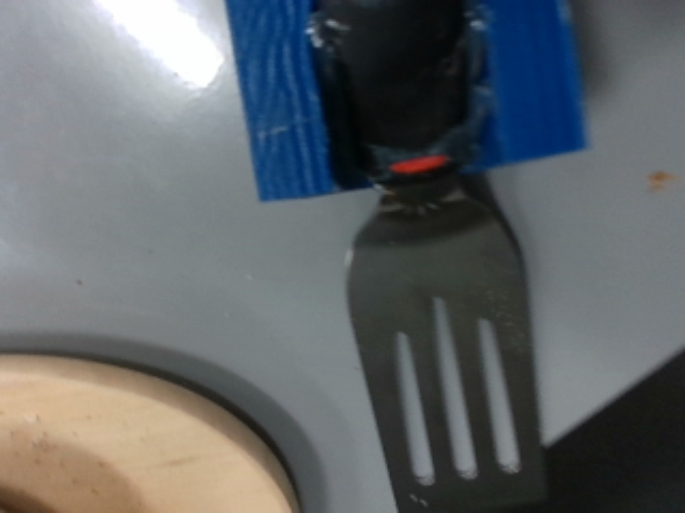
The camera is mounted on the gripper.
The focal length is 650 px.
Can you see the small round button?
no

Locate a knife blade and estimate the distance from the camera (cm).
not in the image

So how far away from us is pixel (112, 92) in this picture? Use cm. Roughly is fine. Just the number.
15

